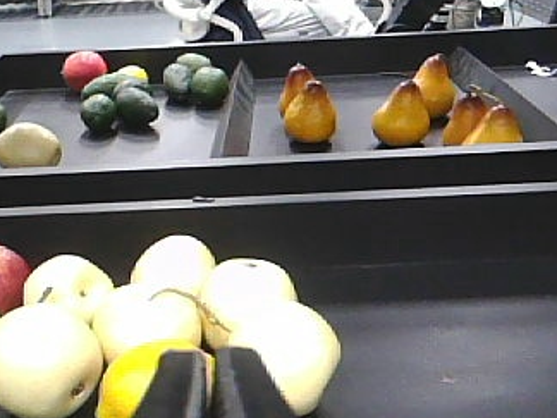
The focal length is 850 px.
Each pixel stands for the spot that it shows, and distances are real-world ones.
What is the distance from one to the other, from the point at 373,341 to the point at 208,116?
0.74 meters

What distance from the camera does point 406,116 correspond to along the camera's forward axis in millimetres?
1156

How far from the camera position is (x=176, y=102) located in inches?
57.23

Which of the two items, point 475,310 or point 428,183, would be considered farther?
point 428,183

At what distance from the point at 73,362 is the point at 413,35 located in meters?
1.15

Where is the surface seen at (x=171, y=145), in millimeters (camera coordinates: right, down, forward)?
(-157, -92, 1224)

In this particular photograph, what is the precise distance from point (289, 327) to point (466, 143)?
53.0 cm

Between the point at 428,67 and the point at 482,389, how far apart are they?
2.351 ft

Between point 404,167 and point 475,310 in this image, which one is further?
point 404,167

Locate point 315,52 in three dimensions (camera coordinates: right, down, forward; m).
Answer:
(0.066, -0.288, 1.576)

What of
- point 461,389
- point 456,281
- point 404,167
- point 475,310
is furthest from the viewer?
point 404,167

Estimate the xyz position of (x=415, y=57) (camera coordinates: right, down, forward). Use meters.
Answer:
(0.247, -0.278, 1.589)

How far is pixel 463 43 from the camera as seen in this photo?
5.202 feet

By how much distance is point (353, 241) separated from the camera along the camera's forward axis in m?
0.83

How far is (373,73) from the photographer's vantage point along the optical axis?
1.59 meters

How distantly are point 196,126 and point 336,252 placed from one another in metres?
0.53

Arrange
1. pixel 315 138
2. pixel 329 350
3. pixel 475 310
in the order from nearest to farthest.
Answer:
pixel 329 350
pixel 475 310
pixel 315 138

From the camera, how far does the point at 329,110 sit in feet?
3.88

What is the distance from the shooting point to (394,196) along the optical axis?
2.694 ft

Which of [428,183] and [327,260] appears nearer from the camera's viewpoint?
[327,260]

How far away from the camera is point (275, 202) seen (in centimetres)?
81.7

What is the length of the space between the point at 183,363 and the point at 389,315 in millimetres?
648

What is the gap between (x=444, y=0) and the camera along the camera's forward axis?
8.287ft
